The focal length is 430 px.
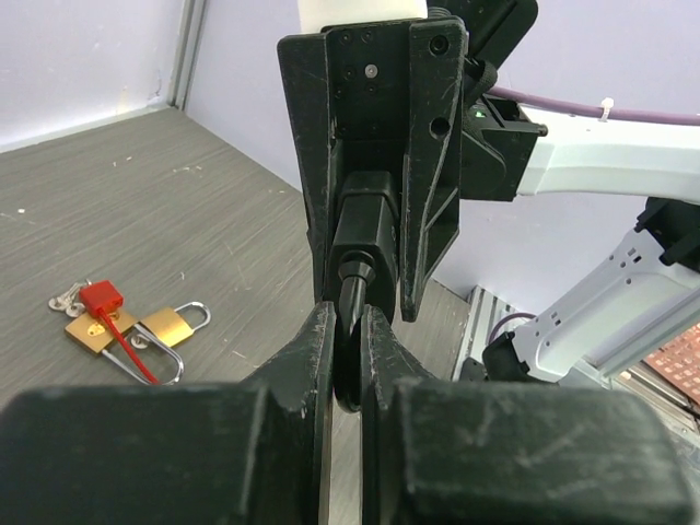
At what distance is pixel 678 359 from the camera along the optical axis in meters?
0.87

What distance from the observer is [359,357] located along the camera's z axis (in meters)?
0.13

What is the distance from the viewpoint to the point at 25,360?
1.364 ft

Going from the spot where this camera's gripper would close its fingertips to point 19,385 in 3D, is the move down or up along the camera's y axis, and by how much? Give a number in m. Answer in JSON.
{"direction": "down", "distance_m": 0.097}

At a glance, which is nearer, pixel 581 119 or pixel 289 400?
pixel 289 400

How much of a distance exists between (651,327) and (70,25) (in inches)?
41.09

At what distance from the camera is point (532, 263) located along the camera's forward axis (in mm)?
795

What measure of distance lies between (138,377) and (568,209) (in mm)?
688

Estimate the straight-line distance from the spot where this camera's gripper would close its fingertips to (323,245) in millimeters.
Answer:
37

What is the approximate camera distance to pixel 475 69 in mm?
265

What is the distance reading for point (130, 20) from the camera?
677 mm

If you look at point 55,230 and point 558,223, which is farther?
point 558,223

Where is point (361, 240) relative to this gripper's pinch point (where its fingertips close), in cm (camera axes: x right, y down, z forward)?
(0.6, -2.6, 0.2)

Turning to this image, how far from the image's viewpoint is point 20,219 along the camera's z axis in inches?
20.61

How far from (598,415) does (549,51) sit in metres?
0.72

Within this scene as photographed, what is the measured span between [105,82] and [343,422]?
662mm

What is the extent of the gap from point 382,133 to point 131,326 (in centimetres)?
39.4

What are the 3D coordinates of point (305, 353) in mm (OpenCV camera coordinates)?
(-10, 20, 97)

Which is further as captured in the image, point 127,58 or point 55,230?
point 127,58

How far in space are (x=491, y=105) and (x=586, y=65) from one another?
416 millimetres

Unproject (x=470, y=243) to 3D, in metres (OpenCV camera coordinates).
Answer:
(0.231, -0.040, 0.819)

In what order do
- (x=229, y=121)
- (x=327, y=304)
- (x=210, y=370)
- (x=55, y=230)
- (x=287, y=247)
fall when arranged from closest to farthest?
1. (x=327, y=304)
2. (x=210, y=370)
3. (x=55, y=230)
4. (x=287, y=247)
5. (x=229, y=121)

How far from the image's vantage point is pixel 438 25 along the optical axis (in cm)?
17.0

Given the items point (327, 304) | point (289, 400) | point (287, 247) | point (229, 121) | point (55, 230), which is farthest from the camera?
point (229, 121)

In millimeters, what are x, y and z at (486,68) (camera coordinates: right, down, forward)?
(85, -122, 265)

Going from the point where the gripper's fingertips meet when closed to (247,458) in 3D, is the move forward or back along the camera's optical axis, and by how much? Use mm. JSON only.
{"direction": "back", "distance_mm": 114}

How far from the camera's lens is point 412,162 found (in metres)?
0.18
